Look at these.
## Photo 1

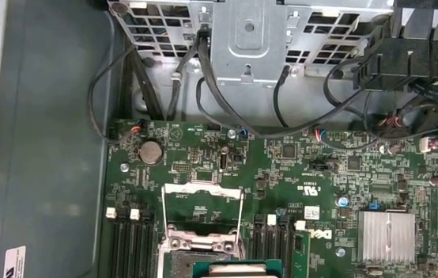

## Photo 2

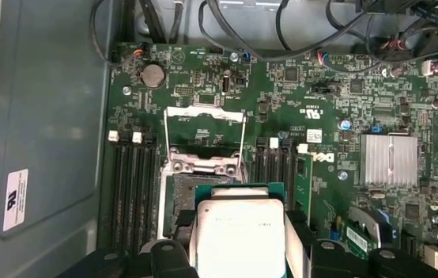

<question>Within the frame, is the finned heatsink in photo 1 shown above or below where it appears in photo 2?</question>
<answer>below</answer>
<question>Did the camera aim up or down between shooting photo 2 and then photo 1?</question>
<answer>up</answer>
